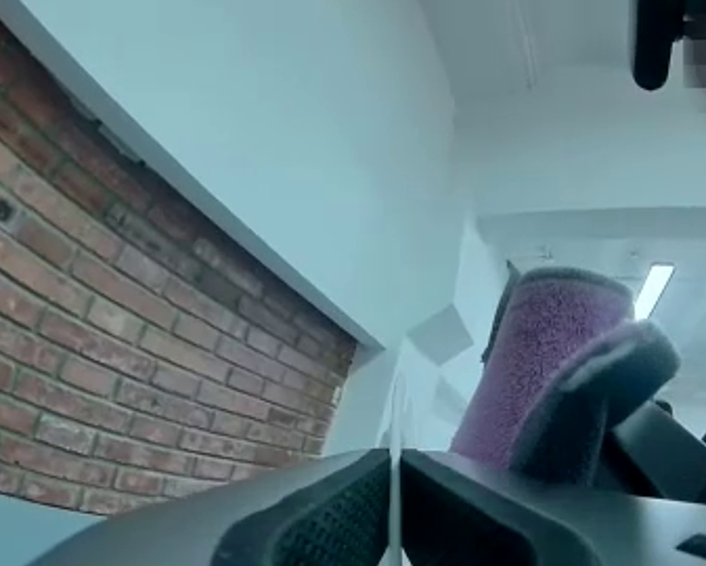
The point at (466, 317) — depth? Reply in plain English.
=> Estimated at 1.22 metres.
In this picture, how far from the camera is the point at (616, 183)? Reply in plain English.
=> Approximately 1.09 metres.
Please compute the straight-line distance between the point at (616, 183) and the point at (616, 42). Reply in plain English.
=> It's about 1.16 metres.
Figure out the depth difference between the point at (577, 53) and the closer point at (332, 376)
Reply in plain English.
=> 0.36 metres more distance.
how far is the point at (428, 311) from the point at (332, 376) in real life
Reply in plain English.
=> ~0.42 metres
